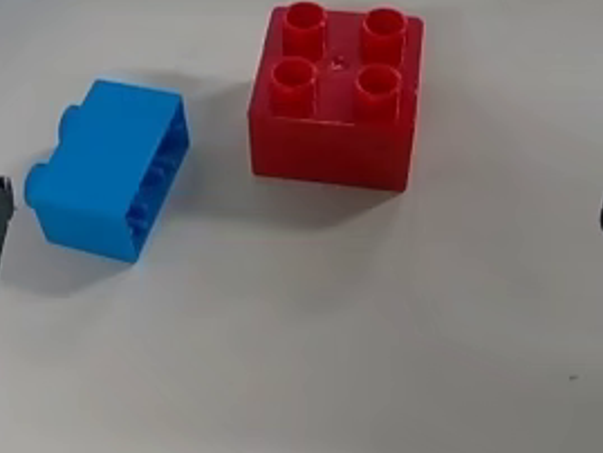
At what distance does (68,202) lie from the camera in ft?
0.541

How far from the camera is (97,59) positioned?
0.206 m

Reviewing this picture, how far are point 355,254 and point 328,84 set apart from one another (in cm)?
3.4

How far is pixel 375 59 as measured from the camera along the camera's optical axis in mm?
178

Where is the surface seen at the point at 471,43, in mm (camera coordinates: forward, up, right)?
(205, 43, 39)

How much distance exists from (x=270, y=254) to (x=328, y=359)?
0.025m

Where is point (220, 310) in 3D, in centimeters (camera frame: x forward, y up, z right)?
(16.7, -1.6, -1.5)

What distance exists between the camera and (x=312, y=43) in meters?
0.178

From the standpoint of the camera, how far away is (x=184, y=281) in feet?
0.561

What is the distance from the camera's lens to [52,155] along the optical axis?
6.73 inches

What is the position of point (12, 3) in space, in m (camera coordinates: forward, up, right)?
(0.219, 0.057, -0.074)

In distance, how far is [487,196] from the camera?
179 millimetres

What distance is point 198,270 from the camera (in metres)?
0.172

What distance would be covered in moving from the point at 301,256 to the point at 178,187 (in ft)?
0.102

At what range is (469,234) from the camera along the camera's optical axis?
174 mm
